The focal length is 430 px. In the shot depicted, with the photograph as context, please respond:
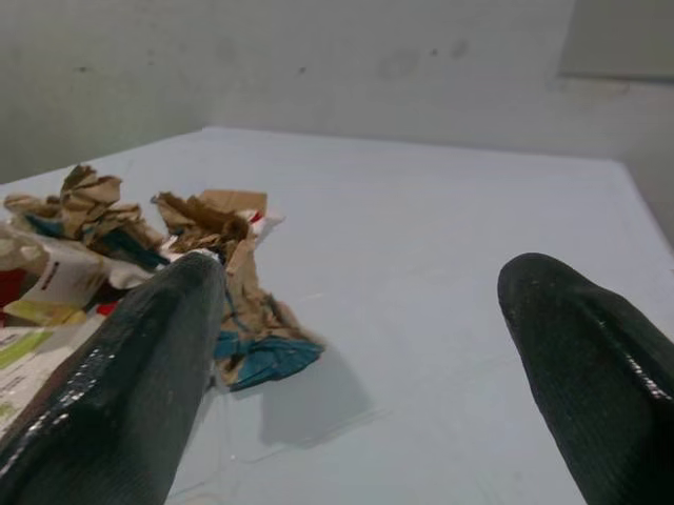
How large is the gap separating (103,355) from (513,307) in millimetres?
81

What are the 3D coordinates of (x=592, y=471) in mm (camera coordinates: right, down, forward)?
(43, 38, 71)

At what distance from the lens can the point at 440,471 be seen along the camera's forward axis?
19.5 centimetres

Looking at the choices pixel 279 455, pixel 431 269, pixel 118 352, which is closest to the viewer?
pixel 118 352

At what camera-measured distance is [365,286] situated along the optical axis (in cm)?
33.2

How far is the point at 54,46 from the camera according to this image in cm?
94.4

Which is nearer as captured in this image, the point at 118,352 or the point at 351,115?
the point at 118,352

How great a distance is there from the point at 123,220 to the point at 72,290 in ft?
0.21

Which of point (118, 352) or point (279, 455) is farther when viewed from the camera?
point (279, 455)

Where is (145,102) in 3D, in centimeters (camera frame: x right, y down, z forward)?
(-40.7, -31.3, 91.0)

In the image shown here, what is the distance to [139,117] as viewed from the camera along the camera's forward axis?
3.049ft

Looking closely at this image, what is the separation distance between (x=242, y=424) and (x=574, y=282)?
7.28 inches

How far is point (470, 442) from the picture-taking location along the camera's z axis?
0.21 meters

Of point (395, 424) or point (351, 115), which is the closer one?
point (395, 424)

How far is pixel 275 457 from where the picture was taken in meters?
0.20

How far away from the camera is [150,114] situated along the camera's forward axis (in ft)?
3.01

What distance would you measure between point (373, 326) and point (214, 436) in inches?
4.80

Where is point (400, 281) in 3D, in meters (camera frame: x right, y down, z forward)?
(0.052, 0.026, 0.338)

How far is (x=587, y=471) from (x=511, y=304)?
1.40 inches

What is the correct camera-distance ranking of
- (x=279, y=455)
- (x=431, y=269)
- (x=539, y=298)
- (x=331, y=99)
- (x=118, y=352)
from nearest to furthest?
(x=118, y=352) < (x=539, y=298) < (x=279, y=455) < (x=431, y=269) < (x=331, y=99)

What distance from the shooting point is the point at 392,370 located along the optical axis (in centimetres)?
25.1

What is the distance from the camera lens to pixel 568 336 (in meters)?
0.07

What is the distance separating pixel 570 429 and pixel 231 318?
177 mm
